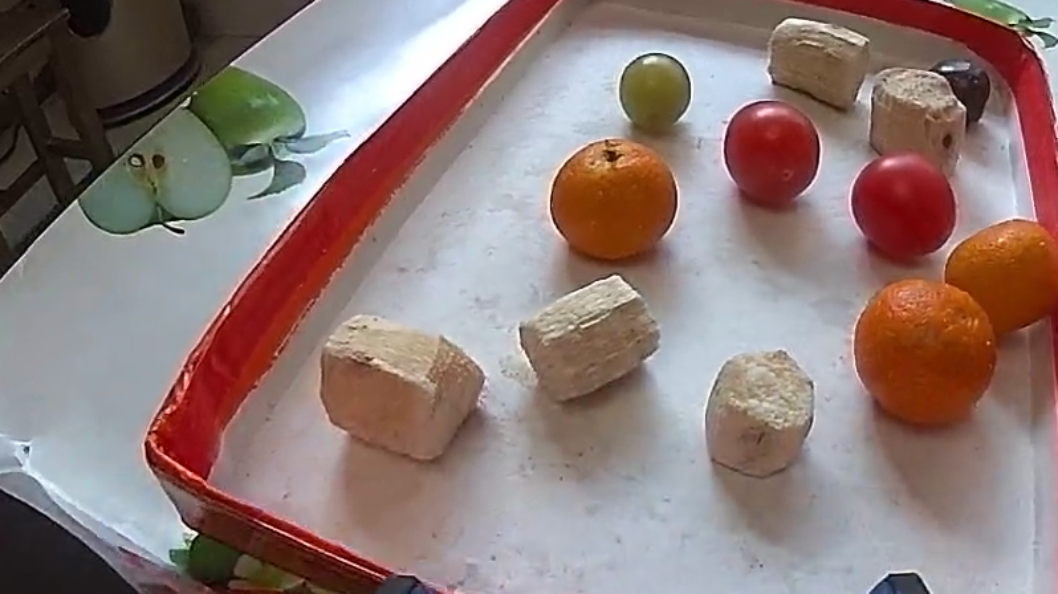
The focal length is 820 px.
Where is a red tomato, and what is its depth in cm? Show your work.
Pixel: (768, 150)
Edges: (772, 101), (772, 206)
Apparent span = 206 - 101 = 105 px
True span: about 3.3 cm
Depth = focal length * true span / apparent span = 820 * 3.3 / 105 = 25.8 cm
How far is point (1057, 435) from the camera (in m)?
0.199
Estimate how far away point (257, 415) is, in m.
0.189
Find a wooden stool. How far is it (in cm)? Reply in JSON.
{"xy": [1, 55], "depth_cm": 98.3}
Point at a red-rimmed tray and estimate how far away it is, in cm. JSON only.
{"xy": [244, 341], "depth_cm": 18.2}
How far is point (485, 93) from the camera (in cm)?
28.0
